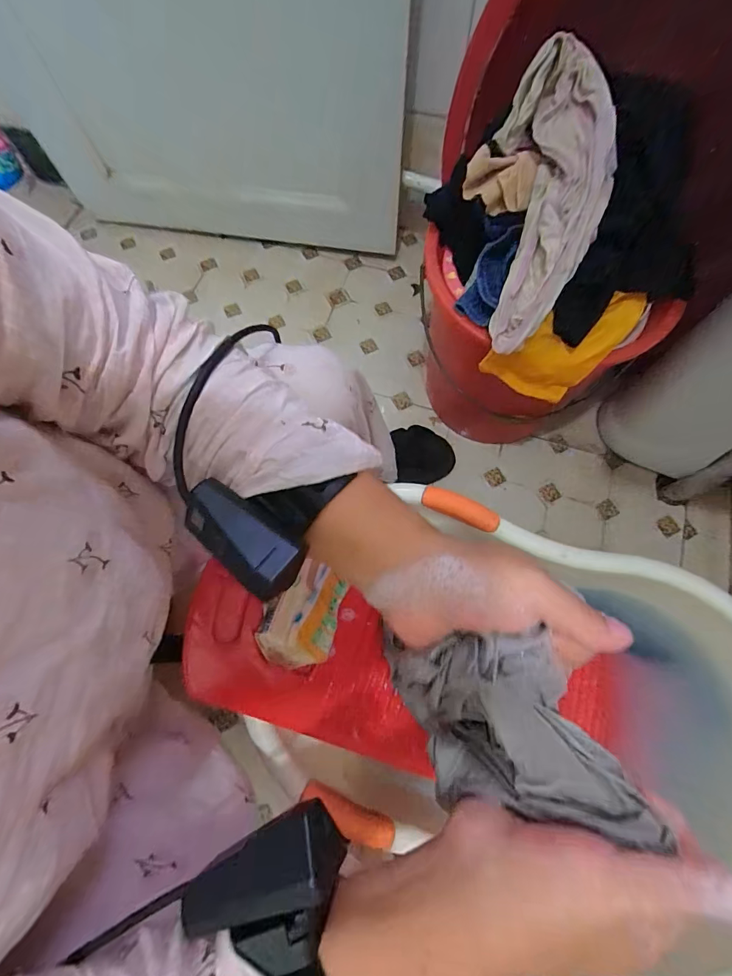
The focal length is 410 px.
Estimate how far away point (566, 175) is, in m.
0.365
